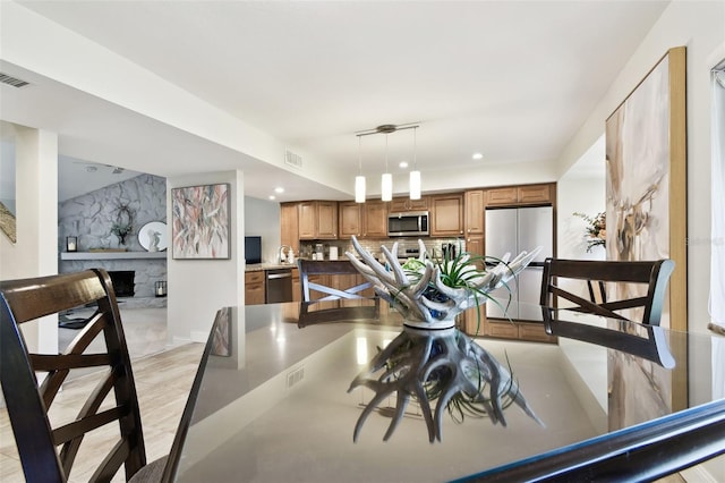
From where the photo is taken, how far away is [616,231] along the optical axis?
231 centimetres

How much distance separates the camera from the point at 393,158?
464 centimetres

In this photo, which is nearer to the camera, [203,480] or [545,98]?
[203,480]

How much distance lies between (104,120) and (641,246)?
349cm

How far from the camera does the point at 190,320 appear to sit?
4.03 m

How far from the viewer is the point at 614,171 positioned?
233 cm

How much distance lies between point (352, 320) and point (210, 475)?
0.97 metres

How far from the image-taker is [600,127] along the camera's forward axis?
284cm

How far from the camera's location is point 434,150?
426cm

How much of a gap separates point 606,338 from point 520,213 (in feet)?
13.8

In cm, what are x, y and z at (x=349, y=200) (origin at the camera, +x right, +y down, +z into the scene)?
(-24, -75, 612)

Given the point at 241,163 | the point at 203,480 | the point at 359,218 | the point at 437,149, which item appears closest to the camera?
the point at 203,480

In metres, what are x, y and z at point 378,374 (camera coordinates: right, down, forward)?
(0.03, 0.27, 0.69)

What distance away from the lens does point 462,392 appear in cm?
59

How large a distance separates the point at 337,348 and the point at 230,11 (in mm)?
1826

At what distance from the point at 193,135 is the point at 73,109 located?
72 cm

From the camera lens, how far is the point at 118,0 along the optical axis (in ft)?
5.50

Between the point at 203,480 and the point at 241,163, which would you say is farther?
the point at 241,163

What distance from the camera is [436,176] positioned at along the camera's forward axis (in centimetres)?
537

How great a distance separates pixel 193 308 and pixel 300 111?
2.65 metres

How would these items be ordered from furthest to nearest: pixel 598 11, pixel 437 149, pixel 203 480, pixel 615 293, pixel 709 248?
pixel 437 149 → pixel 615 293 → pixel 598 11 → pixel 709 248 → pixel 203 480

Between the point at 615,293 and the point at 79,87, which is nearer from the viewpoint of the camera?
the point at 79,87

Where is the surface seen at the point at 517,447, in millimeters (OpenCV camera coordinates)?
(195, 259, 425)
